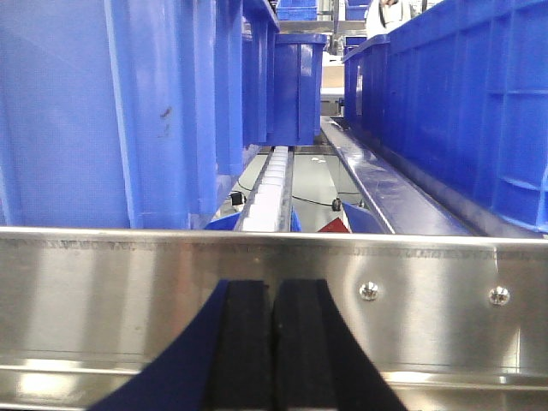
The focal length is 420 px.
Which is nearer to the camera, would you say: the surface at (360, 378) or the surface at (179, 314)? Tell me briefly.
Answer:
That's the surface at (360, 378).
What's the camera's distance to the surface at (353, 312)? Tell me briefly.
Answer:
Estimated at 22 centimetres.
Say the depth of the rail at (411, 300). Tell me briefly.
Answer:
Roughly 21 centimetres.
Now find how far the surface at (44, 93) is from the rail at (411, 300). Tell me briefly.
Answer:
Roughly 20 centimetres in a straight line.
